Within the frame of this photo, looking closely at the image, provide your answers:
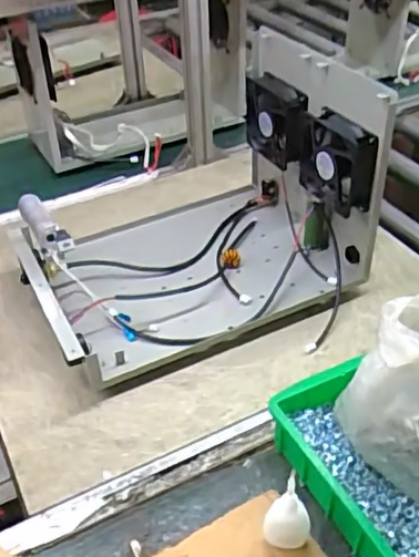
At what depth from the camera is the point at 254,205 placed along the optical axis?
3.634 feet

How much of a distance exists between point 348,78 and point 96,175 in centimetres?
58.1

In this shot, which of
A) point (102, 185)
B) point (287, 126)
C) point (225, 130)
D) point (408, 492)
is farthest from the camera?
point (225, 130)

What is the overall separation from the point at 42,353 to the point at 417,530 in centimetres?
53.1

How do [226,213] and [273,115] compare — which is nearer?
[273,115]

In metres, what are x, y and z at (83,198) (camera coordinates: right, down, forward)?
(-0.244, -0.154, 1.208)

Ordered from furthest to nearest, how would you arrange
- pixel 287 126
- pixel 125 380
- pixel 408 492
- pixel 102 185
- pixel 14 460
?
1. pixel 102 185
2. pixel 287 126
3. pixel 125 380
4. pixel 14 460
5. pixel 408 492

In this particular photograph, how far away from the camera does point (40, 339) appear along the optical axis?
886 mm

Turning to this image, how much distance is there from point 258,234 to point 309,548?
1.794 feet

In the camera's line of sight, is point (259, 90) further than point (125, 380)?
Yes

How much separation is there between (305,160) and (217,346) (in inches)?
12.41

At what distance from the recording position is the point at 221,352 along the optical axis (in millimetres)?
872

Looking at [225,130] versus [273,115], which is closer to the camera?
[273,115]

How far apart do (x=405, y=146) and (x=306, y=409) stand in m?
0.936

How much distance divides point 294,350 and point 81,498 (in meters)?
0.347

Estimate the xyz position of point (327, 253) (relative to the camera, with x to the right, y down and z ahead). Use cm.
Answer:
(19.1, -4.1, 101.6)

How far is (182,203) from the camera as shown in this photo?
46.34 inches

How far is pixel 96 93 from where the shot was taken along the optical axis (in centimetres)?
155.3

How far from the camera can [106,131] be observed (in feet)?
4.327

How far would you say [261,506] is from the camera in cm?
66.6

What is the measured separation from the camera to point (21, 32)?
3.986ft

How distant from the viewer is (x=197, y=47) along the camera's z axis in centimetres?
122.0

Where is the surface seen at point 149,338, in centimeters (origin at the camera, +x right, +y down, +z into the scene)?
(-8.5, 8.4, 87.6)
